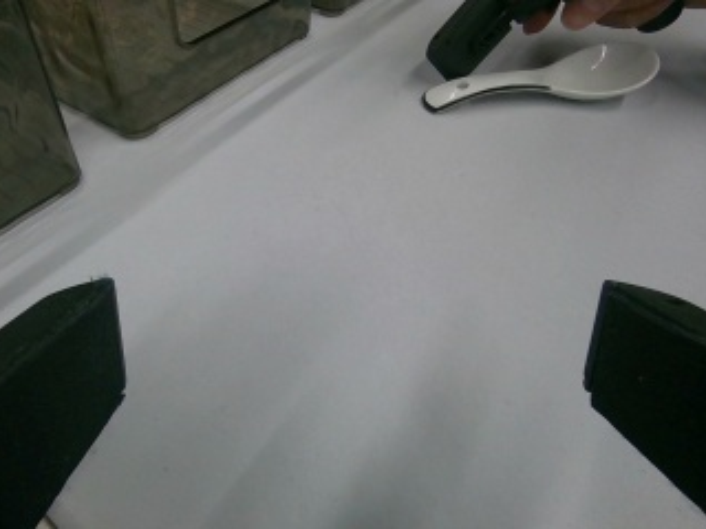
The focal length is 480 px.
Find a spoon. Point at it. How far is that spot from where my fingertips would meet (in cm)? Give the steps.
Where the fingertips would meet: at (352, 296), depth ≈ 11.4 cm
Spoon: at (601, 71), depth ≈ 27.2 cm
Forward = object depth - fingertip depth = 27.2 - 11.4 = 15.8 cm
Right of the fingertips ≈ 15.6 cm
Down from the fingertips ≈ -11.8 cm
Total distance = √(forward² + right² + down²) = √(15.8² + 15.6² + (-11.8)²) = 25.1 cm
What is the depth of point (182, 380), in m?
0.151
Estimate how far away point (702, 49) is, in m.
0.326
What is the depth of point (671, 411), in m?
0.068
